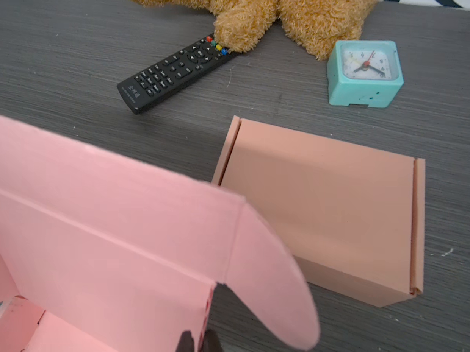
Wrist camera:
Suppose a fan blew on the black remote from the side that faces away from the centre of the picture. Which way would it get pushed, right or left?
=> Right
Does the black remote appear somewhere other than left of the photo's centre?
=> No
